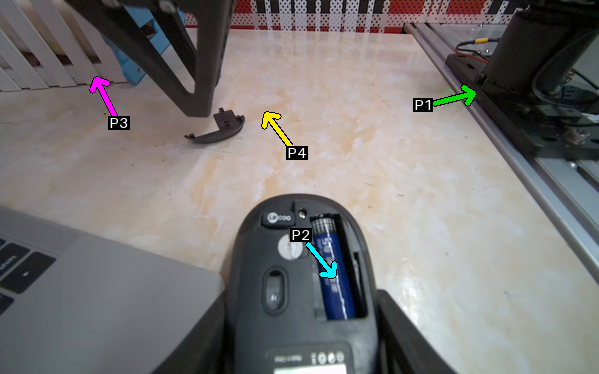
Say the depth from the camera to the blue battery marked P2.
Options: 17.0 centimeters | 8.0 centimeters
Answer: 8.0 centimeters
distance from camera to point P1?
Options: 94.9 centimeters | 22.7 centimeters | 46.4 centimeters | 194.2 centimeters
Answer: 22.7 centimeters
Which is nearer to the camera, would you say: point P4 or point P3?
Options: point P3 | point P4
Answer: point P4
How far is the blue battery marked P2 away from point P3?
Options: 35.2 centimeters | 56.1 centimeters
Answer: 35.2 centimeters
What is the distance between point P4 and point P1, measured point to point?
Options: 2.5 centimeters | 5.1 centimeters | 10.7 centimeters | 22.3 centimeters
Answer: 22.3 centimeters
